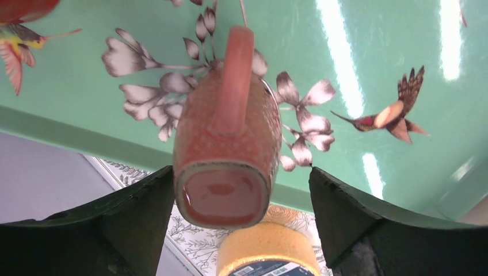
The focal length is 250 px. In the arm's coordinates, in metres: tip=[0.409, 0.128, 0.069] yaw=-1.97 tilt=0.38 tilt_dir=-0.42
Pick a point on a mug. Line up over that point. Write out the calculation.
Mug: at (227, 138)
Spot straight below the gripper: (241, 171)
Error right in the picture ≈ -0.005 m
Error up in the picture ≈ 0.036 m
Picture right, in the arm's axes = (cos(yaw), sin(yaw)) = (cos(-1.97), sin(-1.97)) = (-0.389, -0.921)
Picture up, in the arm's axes = (-sin(yaw), cos(yaw)) = (0.921, -0.389)
Move = error right · picture right + error up · picture up = -0.005 · (-0.389, -0.921) + 0.036 · (0.921, -0.389) = (0.035, -0.009) m
Target = tip + move = (0.409, 0.128) + (0.035, -0.009) = (0.444, 0.119) m
Length of the move = √(0.035² + (-0.009)²) = 0.036 m
Lined up before moving (within 0.02 m)? 0.036 ≥ 0.02, so no
